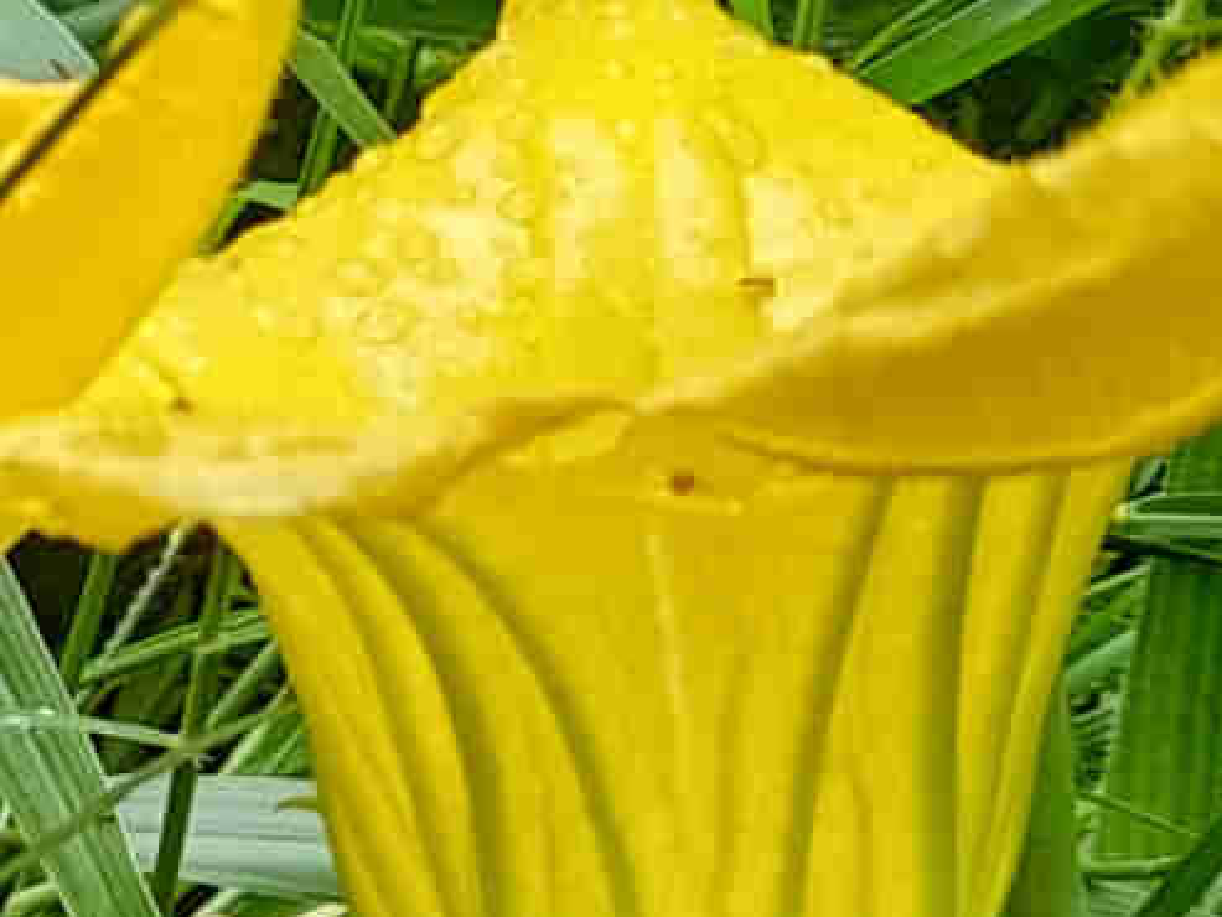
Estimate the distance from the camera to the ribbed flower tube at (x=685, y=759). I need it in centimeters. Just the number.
33.6
